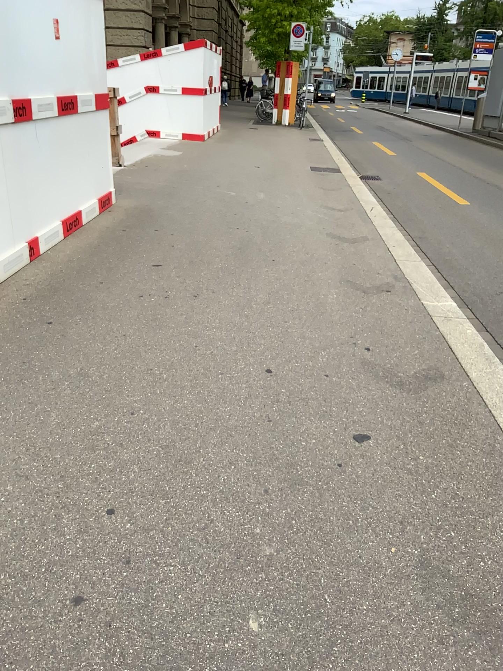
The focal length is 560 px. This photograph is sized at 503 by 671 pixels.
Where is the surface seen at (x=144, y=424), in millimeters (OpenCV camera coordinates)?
(-459, 385, 2354)

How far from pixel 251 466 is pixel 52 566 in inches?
31.5

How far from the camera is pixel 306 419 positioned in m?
2.49

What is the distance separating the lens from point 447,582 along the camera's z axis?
5.64ft

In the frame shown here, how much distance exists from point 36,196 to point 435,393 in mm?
3186

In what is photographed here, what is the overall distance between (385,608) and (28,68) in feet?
13.5

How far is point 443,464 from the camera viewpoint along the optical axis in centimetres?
228

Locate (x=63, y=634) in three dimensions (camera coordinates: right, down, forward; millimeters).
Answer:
(-497, 788, 1459)

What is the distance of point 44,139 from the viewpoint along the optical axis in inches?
167

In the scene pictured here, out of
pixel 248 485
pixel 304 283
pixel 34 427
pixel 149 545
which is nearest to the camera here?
pixel 149 545

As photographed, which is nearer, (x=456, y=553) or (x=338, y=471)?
(x=456, y=553)

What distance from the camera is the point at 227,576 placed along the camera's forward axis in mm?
1669

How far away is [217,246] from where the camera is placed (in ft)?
15.6

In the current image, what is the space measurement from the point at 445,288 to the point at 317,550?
9.86 feet

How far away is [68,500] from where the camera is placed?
1.91 metres

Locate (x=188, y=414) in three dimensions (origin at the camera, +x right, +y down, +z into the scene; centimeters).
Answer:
(-28, 36, 245)

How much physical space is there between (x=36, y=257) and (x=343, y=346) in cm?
243

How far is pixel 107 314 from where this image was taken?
11.1 feet

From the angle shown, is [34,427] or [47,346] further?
[47,346]

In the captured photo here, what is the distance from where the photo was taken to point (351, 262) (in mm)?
4629

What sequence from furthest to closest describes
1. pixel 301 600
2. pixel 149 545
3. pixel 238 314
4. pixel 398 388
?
pixel 238 314 → pixel 398 388 → pixel 149 545 → pixel 301 600

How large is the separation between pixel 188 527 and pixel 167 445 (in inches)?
18.0

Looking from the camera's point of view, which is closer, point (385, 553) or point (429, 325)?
point (385, 553)
